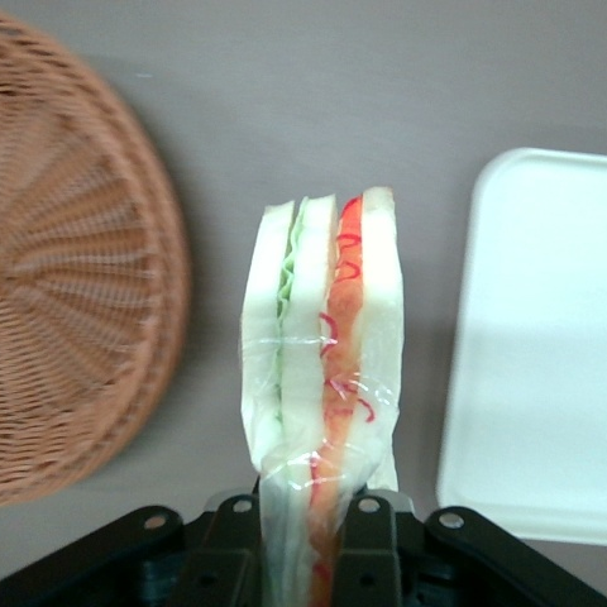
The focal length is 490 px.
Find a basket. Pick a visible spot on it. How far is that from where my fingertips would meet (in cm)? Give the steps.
Where the fingertips would meet: at (319, 467), depth ≈ 16.3 cm
Basket: at (70, 272), depth ≈ 31.5 cm
Ahead = object depth − fingertip depth = 31.5 − 16.3 = 15.2 cm
Right of the fingertips ≈ -17.3 cm
Down from the fingertips ≈ -7.7 cm
Straight-line distance = √(ahead² + right² + down²) = √(15.2² + (-17.3)² + (-7.7)²) = 24.3 cm
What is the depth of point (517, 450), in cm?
34.6
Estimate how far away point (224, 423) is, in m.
0.345
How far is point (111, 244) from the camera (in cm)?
31.2
